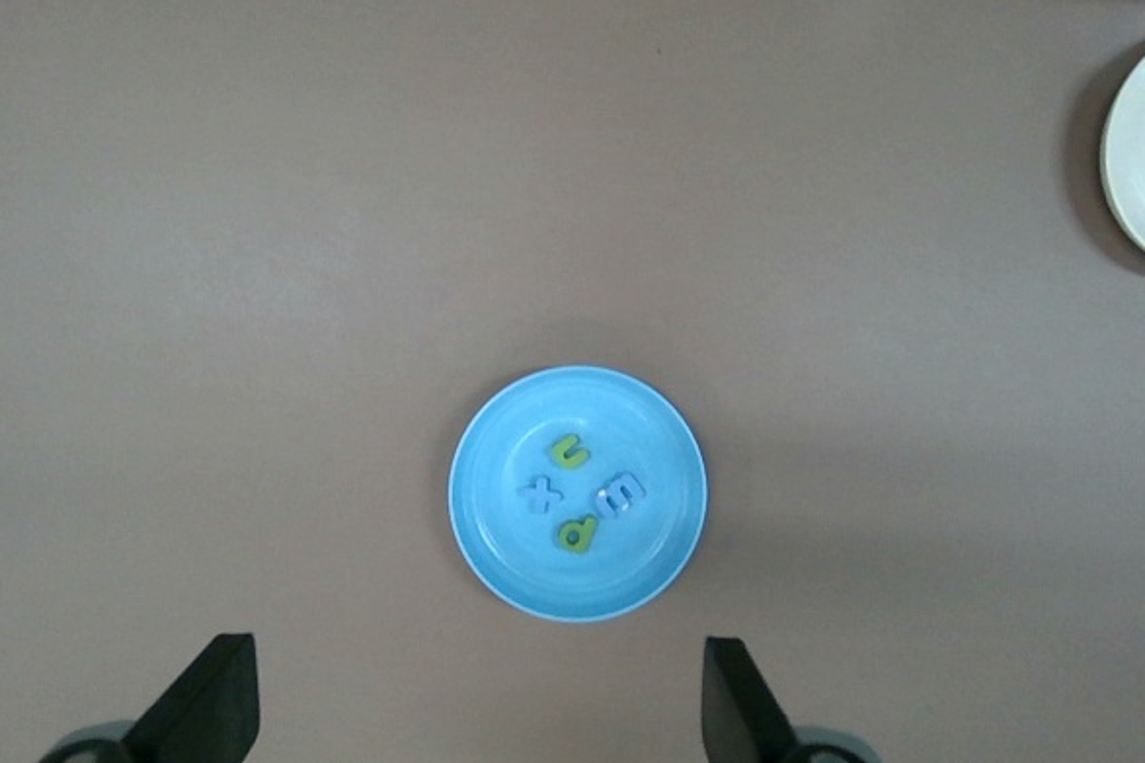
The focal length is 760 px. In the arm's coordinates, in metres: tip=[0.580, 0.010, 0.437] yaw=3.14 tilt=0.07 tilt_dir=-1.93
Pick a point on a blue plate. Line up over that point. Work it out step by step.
Blue plate: at (486, 484)
Where the gripper would land: (501, 462)
Error right in the image ≈ -0.012 m
Error up in the image ≈ -0.018 m
Image right, in the arm's axes = (cos(yaw), sin(yaw)) = (cos(3.14), sin(3.14)) = (-1.000, 0.002)
Image up, in the arm's axes = (-sin(yaw), cos(yaw)) = (-0.002, -1.000)
Move = error right * image right + error up * image up = -0.012 * (-1.000, 0.002) + (-0.018) * (-0.002, -1.000) = (0.012, 0.018) m
Target = tip + move = (0.580, 0.010) + (0.012, 0.018) = (0.592, 0.028) m
Distance to move = sqrt(0.012^2 + 0.018^2) = 0.022 m
Already lined up (within 0.02 m)? 0.022 >= 0.02, so no
